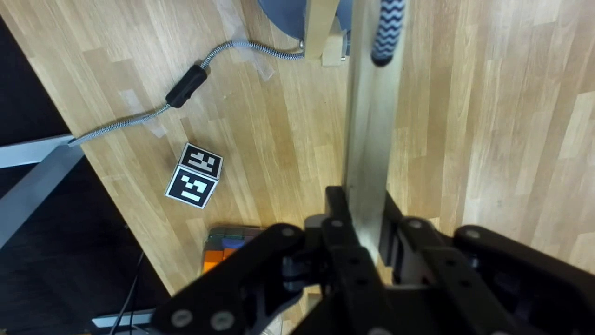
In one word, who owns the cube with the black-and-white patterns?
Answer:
Unknown
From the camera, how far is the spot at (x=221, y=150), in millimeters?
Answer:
About 464 millimetres
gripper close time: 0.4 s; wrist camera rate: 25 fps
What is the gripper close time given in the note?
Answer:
0.4 s
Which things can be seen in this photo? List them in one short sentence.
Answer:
There is a black gripper, a pale bar, a cable with a black inline piece, a cube with black-and-white markers, and some colored items near the bottom.
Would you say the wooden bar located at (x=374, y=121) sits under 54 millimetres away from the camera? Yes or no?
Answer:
No
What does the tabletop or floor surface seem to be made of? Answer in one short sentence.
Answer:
It seems to be made of wood, or a wood-look laminate.
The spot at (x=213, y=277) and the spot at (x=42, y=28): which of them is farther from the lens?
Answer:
The spot at (x=42, y=28)
